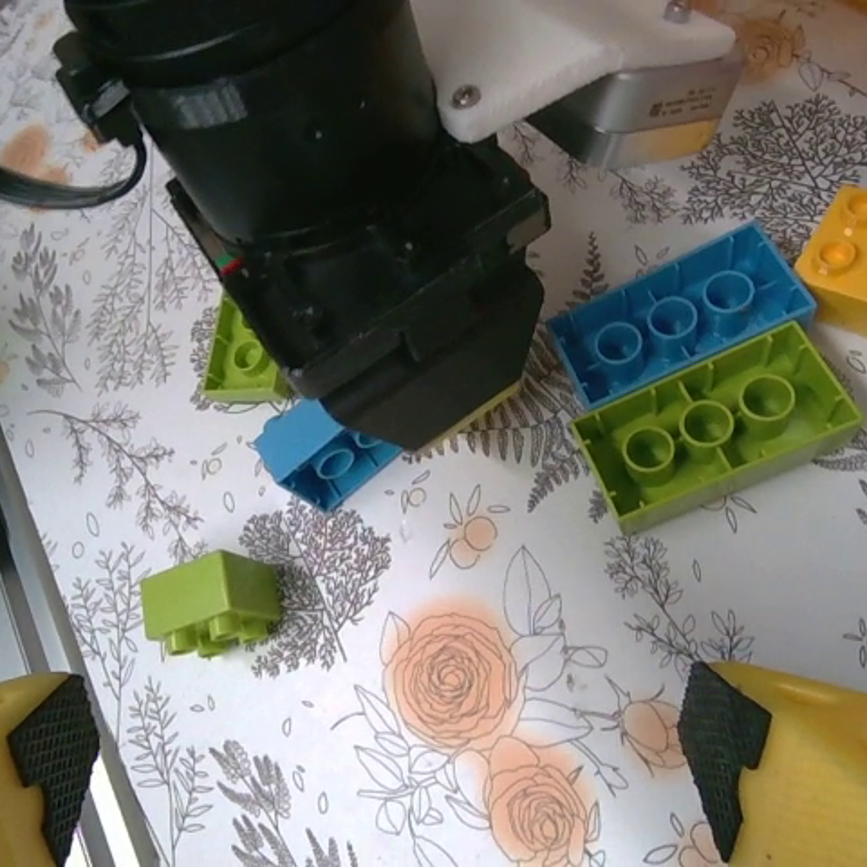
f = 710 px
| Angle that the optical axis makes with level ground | 63° |
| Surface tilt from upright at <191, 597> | 89° |
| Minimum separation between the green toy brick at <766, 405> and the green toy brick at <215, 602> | 10.6 cm |
